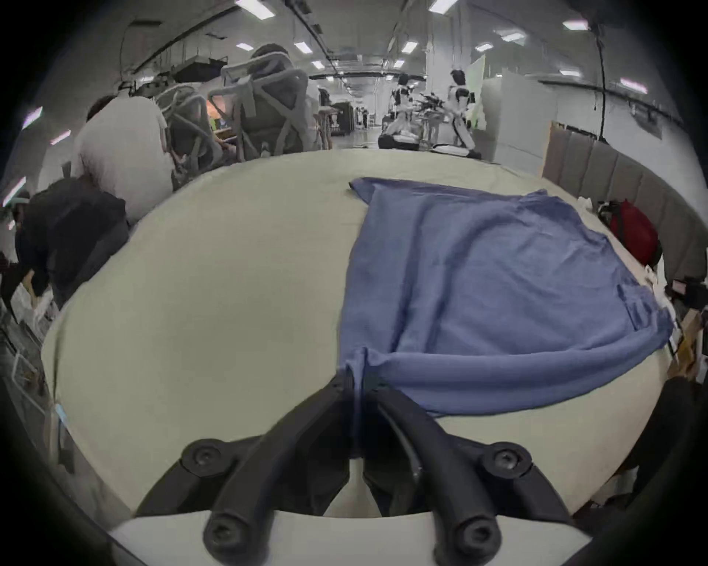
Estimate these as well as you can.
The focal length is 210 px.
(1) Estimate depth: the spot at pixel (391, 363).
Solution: 143 mm
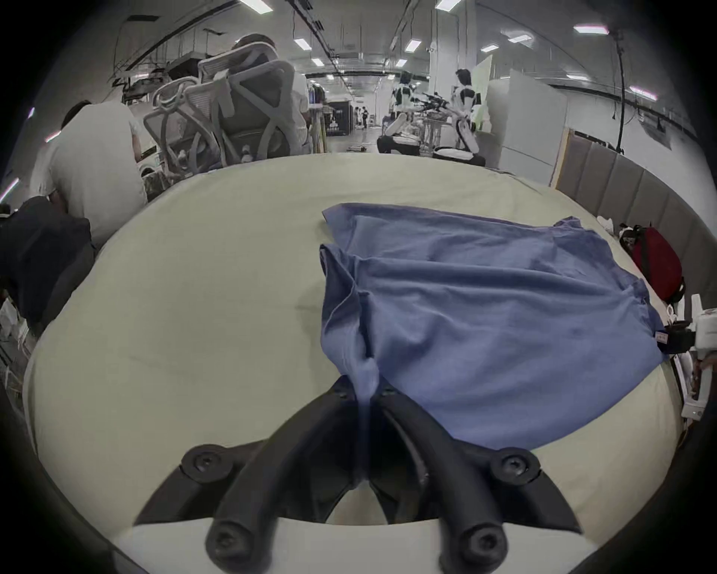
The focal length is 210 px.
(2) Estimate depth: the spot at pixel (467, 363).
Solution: 144 mm
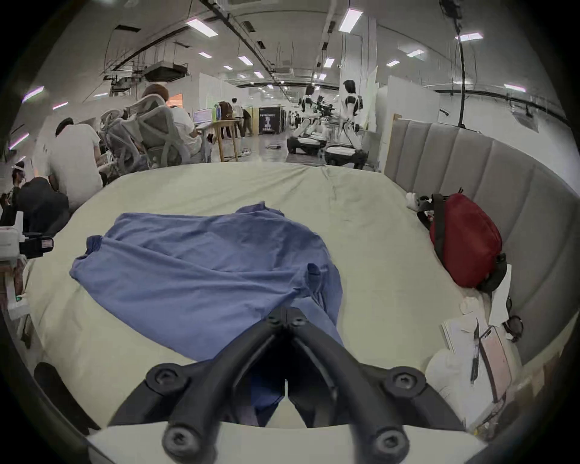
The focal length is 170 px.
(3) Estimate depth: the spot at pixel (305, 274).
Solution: 266 mm
